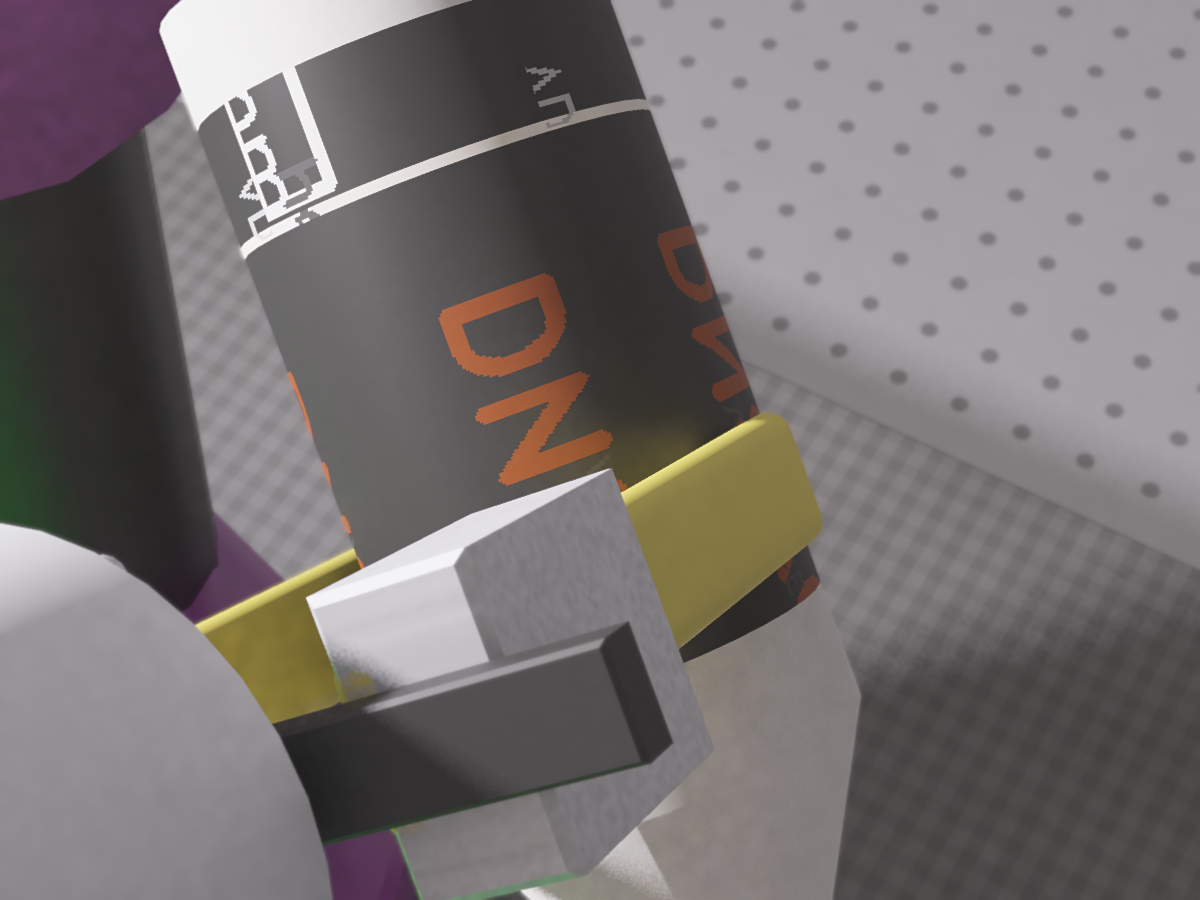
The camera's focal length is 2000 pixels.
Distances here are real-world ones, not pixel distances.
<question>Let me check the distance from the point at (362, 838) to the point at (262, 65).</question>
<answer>About 41.5 centimeters.</answer>
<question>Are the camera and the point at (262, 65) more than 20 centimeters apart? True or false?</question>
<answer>True.</answer>
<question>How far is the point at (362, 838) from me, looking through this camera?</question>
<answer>About 63.9 centimeters.</answer>
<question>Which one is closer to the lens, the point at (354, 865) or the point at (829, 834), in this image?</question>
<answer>The point at (829, 834).</answer>
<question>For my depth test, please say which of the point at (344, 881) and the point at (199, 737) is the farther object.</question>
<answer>The point at (344, 881).</answer>
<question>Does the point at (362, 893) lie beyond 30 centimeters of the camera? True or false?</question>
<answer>True.</answer>
